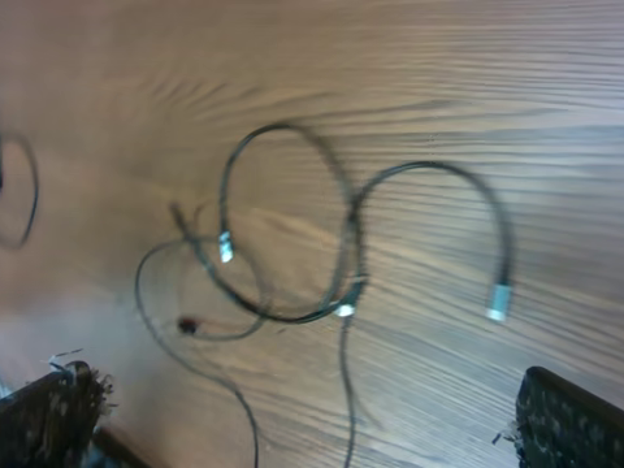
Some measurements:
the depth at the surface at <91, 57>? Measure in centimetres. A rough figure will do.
56 centimetres.
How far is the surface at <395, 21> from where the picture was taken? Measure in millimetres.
341 millimetres.
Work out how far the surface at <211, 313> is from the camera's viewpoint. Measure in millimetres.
473 millimetres.
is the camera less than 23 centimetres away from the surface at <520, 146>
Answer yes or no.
No.
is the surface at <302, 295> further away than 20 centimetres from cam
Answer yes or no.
Yes.
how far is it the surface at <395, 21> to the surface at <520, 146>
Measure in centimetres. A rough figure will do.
14 centimetres.
